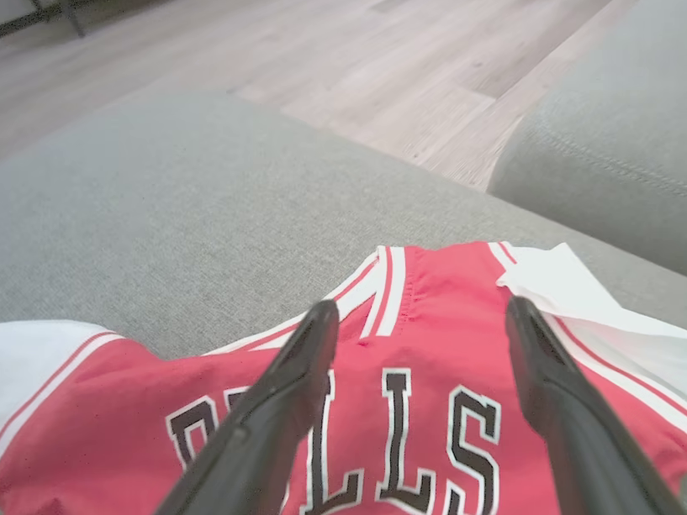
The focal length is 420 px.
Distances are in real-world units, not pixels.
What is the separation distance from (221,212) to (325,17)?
1.518 metres

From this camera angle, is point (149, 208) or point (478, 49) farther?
point (478, 49)

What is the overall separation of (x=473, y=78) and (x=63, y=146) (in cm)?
104.9

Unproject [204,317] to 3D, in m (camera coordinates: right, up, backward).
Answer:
(-0.080, -0.036, -0.257)

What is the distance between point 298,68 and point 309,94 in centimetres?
17.2

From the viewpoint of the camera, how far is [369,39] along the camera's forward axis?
4.622 ft

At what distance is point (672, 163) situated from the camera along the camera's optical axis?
347mm

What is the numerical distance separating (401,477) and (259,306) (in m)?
0.133

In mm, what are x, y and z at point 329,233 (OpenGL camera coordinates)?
(-9, 17, -295)

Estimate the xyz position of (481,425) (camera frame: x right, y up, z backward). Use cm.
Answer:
(5.6, -6.9, -15.9)

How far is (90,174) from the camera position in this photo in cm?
39.3

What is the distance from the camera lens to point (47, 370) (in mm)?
215

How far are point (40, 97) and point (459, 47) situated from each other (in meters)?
1.293

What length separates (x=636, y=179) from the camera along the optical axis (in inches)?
14.21

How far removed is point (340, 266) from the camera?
0.270 metres

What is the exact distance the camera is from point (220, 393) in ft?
0.581

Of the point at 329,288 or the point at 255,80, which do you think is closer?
the point at 329,288

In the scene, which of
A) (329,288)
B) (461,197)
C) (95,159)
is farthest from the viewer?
(95,159)

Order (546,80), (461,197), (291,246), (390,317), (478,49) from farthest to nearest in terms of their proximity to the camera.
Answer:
1. (478,49)
2. (546,80)
3. (461,197)
4. (291,246)
5. (390,317)

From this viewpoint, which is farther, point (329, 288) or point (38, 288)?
point (38, 288)

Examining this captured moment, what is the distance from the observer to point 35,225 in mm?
352

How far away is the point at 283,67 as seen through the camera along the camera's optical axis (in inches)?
52.64

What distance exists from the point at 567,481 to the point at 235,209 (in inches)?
11.70
